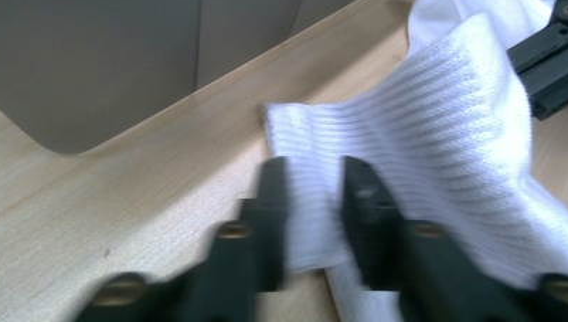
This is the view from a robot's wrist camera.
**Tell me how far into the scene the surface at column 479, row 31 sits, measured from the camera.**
8.5 cm.

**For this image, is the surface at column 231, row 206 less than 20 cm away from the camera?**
Yes.

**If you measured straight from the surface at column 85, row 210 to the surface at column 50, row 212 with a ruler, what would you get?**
1.0 cm.

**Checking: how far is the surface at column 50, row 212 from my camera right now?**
9.9 cm.

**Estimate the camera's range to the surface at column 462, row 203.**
9.0 cm.

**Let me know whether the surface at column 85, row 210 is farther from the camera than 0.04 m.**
Yes.

